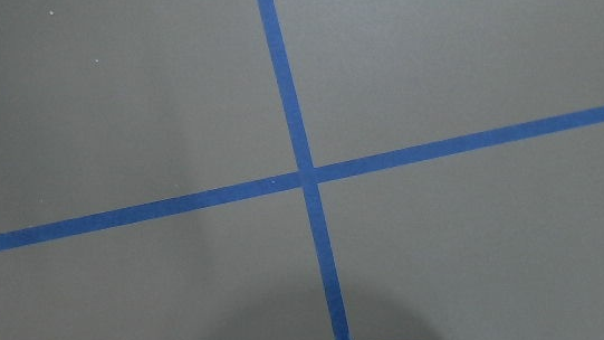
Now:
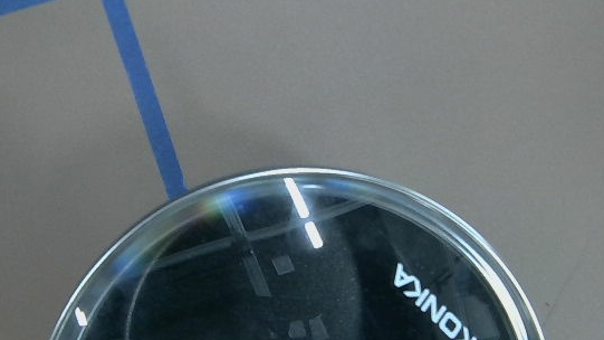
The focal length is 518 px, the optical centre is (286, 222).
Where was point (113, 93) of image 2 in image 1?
[304, 264]
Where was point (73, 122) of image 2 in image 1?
[272, 284]
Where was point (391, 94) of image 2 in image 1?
[513, 281]
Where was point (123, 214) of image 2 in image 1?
out of view
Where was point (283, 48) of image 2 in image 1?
[433, 241]
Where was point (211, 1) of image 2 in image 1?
[383, 202]
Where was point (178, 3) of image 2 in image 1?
[359, 202]
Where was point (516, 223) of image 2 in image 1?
out of view
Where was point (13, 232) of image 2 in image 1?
out of view
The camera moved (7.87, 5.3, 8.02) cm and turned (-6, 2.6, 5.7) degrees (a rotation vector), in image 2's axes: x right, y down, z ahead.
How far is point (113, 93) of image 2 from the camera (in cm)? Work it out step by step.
Match in image 1: (304, 264)
Lens distortion: small
Corrected for the turn = (304, 264) rotated by (6, -2.6, -5.7) degrees = (282, 209)
Shift in x = 282 - 113 = 169 px
Pixels from centre = 282 - 286 = -4 px
Depth = (focal length × move right - pixels from centre × move ahead) / shift = (518 × 7.87 - (-4) × 8.02) / 169 = (4076.66 - (-32.08)) / 169 = 4108.74 / 169 = 24.3 cm
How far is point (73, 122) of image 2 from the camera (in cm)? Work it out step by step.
Match in image 1: (272, 284)
Lens distortion: small
Corrected for the turn = (272, 284) rotated by (6, -2.6, -5.7) degrees = (252, 232)
Shift in x = 252 - 73 = 179 px
Pixels from centre = 252 - 286 = -34 px
Depth = (focal length × move right - pixels from centre × move ahead) / shift = (518 × 7.87 - (-34) × 8.02) / 179 = (4076.66 - (-272.68)) / 179 = 4349.34 / 179 = 24.3 cm
